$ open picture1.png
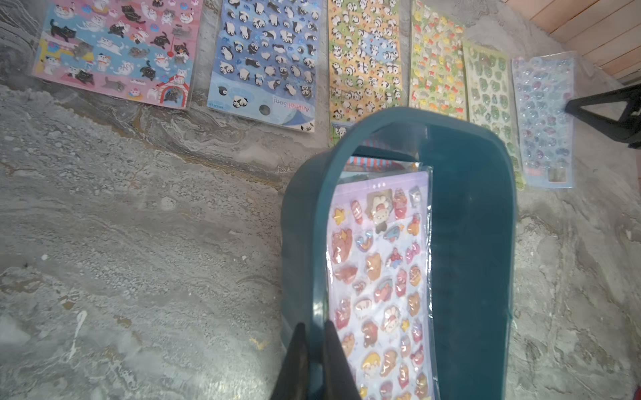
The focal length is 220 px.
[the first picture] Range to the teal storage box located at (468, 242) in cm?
16.4
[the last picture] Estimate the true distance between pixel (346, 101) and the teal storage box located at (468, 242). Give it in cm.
16.5
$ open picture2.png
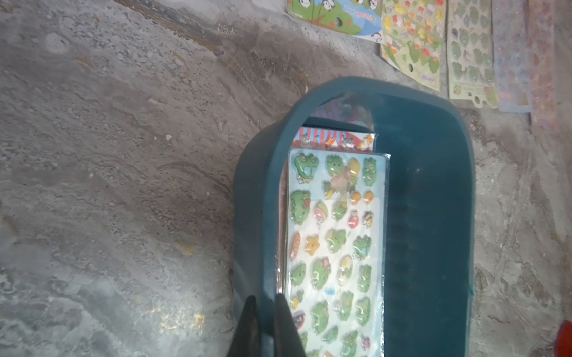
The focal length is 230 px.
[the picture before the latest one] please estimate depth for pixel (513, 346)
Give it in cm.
28.4
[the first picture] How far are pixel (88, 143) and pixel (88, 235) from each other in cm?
6.1
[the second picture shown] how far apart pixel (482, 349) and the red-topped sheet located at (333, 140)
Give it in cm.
35.5
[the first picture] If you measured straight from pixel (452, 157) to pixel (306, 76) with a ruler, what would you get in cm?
15.3
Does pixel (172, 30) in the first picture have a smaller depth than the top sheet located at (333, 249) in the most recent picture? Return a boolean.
false
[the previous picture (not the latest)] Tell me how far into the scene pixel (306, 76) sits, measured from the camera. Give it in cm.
22.3
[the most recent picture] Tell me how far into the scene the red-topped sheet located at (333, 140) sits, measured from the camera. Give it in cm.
14.8
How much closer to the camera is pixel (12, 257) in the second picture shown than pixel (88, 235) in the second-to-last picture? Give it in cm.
5.2
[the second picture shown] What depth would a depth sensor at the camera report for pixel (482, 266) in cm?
31.4
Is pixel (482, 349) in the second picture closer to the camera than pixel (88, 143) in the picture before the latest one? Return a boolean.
false
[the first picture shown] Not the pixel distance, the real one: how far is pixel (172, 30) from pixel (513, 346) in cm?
48.9
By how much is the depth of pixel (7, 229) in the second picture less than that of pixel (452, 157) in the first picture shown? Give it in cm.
4.9
